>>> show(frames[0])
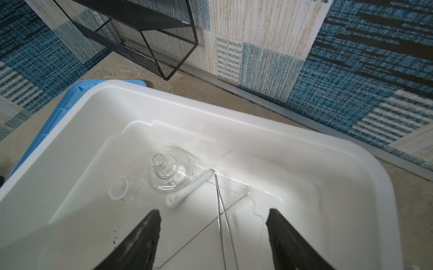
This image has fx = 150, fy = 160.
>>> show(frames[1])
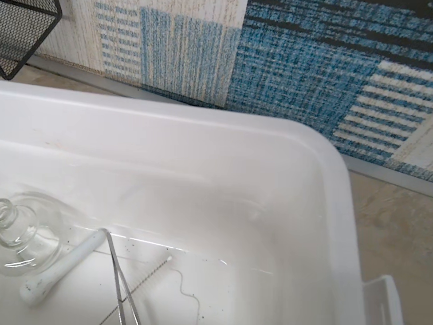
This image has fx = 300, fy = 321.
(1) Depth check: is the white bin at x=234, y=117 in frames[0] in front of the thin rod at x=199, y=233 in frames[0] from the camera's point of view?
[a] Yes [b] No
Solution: a
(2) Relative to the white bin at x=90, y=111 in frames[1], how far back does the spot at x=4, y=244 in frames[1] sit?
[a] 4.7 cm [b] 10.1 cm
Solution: a
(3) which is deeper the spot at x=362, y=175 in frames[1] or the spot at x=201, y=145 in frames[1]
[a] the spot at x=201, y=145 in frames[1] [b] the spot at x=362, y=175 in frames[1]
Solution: b
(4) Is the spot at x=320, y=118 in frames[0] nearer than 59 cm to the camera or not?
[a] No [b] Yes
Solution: b
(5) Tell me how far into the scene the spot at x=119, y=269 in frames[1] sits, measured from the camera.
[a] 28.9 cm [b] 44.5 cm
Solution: a
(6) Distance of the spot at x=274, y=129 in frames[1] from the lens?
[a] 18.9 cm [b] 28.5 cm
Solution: a
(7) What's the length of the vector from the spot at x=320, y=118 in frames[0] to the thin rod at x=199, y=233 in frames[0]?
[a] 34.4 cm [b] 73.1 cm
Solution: a
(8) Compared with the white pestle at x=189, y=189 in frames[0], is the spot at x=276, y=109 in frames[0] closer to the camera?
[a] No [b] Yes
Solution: a
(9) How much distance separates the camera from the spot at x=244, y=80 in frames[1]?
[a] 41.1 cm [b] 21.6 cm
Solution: a
